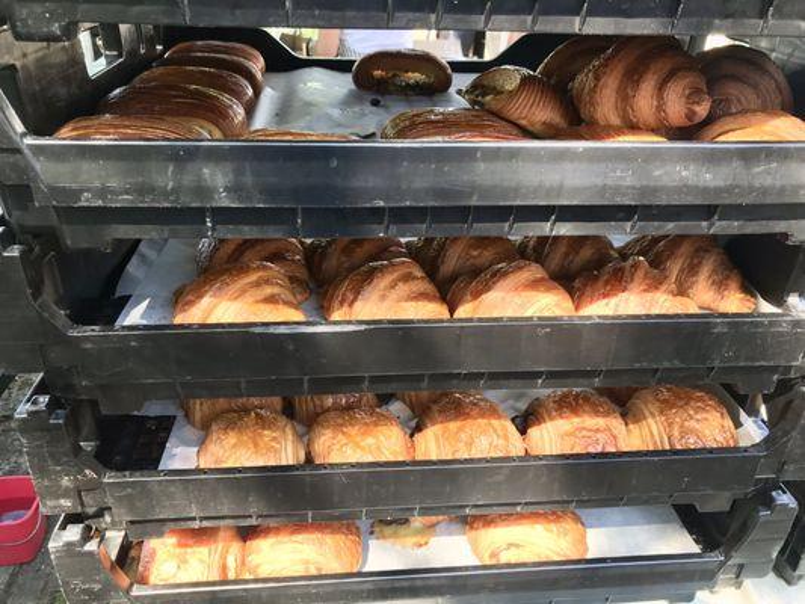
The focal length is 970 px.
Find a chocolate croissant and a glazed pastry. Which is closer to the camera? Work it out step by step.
Chocolate croissant: pixel (452, 126), depth ≈ 94.1 cm
Glazed pastry: pixel (130, 129), depth ≈ 83.7 cm
Depths: 83.7 < 94.1
Closer: glazed pastry
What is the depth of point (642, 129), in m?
0.905
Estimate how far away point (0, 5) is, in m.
0.687
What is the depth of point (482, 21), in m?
0.713
